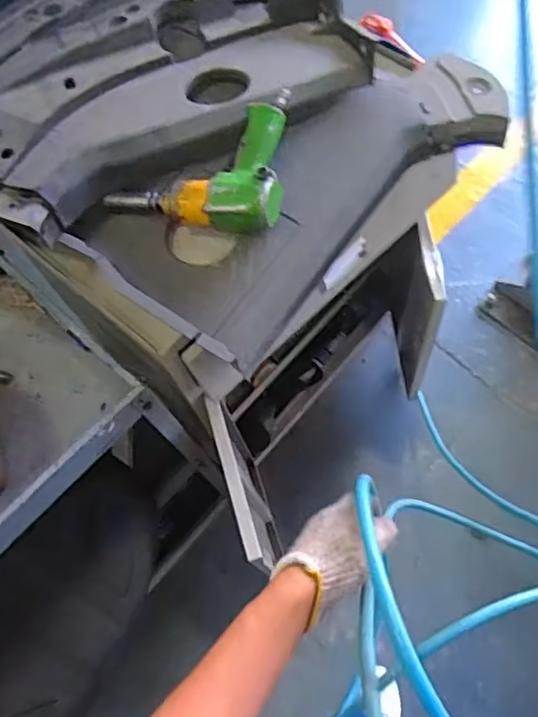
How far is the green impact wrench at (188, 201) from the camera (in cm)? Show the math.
Opposite edges: (107, 208), (288, 91)
True span across the view ≈ 30.8 cm
Span in the image = √((288 - 107)² + (208 - 91)²) = 216 px
Focal length ≈ 620 px
Distance from the camera = focal length × true span / span in the image = 620 × 30.8 / 216 = 88.4 cm
